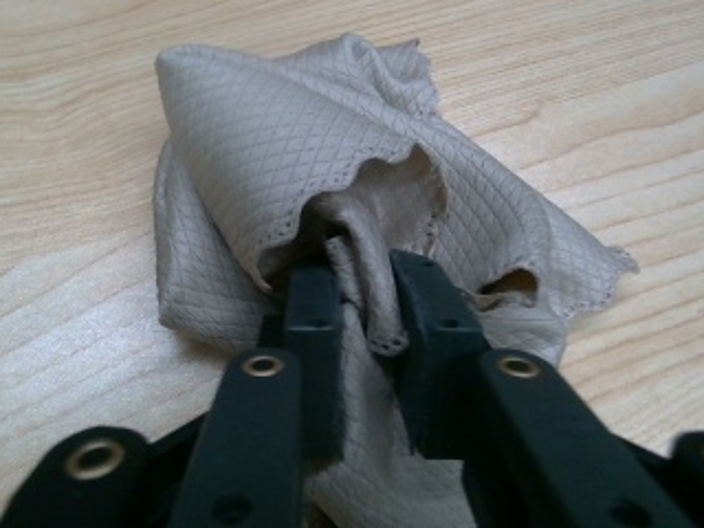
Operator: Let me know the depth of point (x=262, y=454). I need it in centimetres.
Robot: About 5.2 cm
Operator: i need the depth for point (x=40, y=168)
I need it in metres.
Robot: About 0.121 m
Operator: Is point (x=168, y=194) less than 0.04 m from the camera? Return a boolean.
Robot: False
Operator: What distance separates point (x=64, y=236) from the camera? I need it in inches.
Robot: About 4.5 in
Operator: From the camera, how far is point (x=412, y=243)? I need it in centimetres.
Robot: About 10.4 cm
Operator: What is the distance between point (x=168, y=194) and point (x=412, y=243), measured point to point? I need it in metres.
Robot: About 0.052 m
